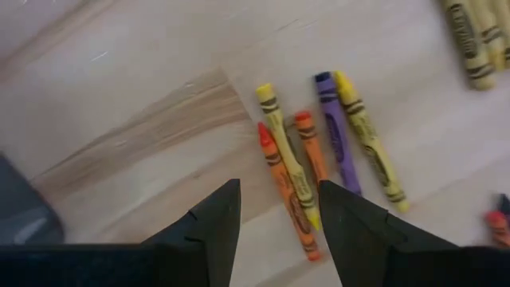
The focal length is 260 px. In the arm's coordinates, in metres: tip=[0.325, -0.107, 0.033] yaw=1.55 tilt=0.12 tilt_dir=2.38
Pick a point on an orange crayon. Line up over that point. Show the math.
Orange crayon: at (279, 170)
Going straight down, the gripper lands at: (270, 164)
Gap right in the picture: about 0.005 m
Gap up in the picture: about -0.003 m
Picture right, in the arm's axes = (cos(yaw), sin(yaw)) = (cos(1.55), sin(1.55)) = (0.021, 1.000)
Picture up, in the arm's axes = (-sin(yaw), cos(yaw)) = (-1.000, 0.021)
Move = gap right * picture right + gap up * picture up = 0.005 * (0.021, 1.000) + (-0.003) * (-1.000, 0.021) = (0.003, 0.005) m
Goal = tip + move = (0.325, -0.107) + (0.003, 0.005) = (0.328, -0.102) m
Distance to move = sqrt(0.003^2 + 0.005^2) = 0.006 m
Lined up before moving (within 0.02 m)? 0.006 < 0.02, so yes
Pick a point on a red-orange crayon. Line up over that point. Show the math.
Red-orange crayon: at (495, 218)
Going straight down, the gripper lands at: (270, 164)
Gap right in the picture: about 0.141 m
Gap up in the picture: about -0.037 m
Picture right, in the arm's axes = (cos(yaw), sin(yaw)) = (cos(1.55), sin(1.55)) = (0.021, 1.000)
Picture up, in the arm's axes = (-sin(yaw), cos(yaw)) = (-1.000, 0.021)
Move = gap right * picture right + gap up * picture up = 0.141 * (0.021, 1.000) + (-0.037) * (-1.000, 0.021) = (0.040, 0.140) m
Goal = tip + move = (0.325, -0.107) + (0.040, 0.140) = (0.365, 0.033) m
Distance to move = sqrt(0.040^2 + 0.140^2) = 0.146 m
Lined up before moving (within 0.02 m)? 0.146 >= 0.02, so no
